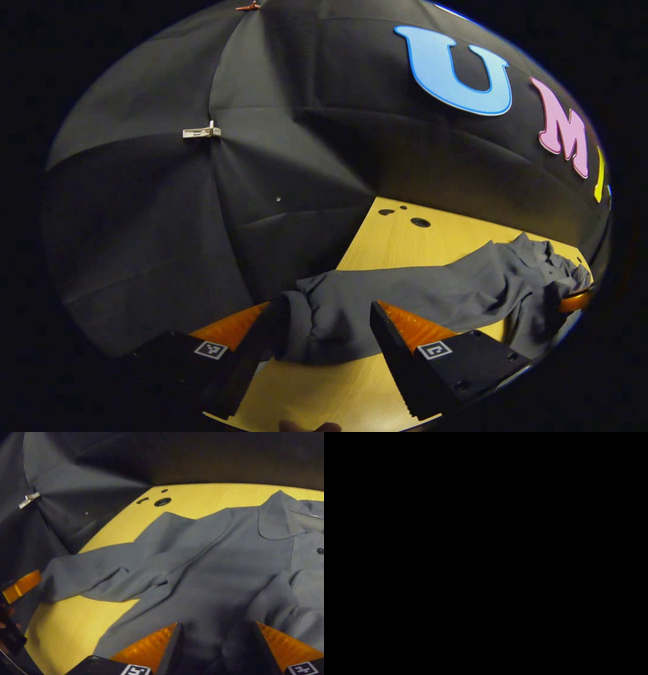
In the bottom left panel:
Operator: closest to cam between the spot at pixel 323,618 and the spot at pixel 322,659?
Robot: spot at pixel 322,659
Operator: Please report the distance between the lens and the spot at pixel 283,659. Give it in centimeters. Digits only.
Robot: 6.0
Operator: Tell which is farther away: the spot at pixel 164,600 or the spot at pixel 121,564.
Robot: spot at pixel 121,564
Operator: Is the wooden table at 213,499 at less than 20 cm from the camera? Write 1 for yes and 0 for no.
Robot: 0
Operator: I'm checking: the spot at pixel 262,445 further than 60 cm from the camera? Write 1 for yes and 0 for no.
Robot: 0
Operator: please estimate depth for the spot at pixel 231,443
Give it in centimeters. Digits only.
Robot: 30.4
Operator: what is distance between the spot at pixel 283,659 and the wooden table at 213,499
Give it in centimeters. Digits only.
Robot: 41.2
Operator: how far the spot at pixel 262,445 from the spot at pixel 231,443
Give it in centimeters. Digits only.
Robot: 7.7
